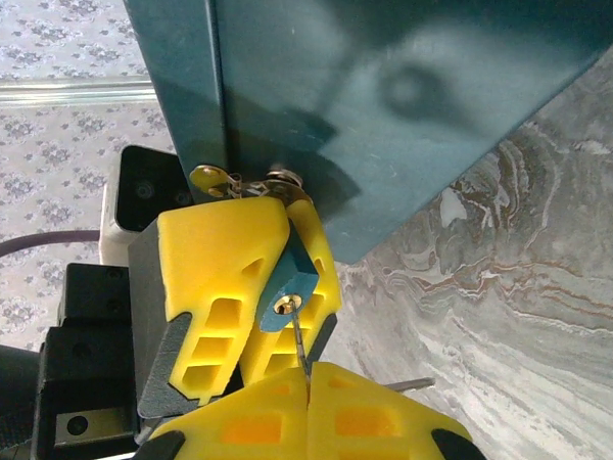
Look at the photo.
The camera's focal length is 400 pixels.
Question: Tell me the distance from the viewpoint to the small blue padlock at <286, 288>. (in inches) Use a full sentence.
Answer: The estimated depth of the small blue padlock at <286, 288> from the camera is 4.0 in.

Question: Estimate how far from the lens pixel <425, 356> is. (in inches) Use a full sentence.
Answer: Looking through the camera, pixel <425, 356> is about 8.8 in away.

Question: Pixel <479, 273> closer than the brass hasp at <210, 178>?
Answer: no

